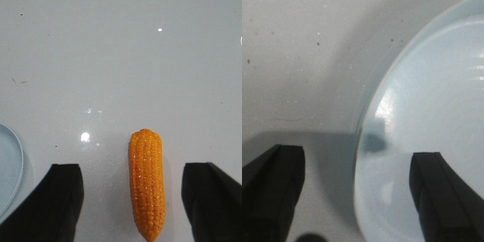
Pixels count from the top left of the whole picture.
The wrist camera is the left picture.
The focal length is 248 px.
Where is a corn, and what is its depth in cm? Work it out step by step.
Position in the image: (146, 182)
Endpoints: (129, 186), (164, 184)
Size in pixels = sqrt((164 - 129)^2 + (186 - 184)^2) = 35 px
True size: about 4.2 cm
Depth = focal length * true size / size in pixels = 248 * 4.2 / 35 = 29.8 cm
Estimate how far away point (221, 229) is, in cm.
7.7
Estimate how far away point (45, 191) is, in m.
0.090
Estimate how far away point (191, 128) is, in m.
0.385
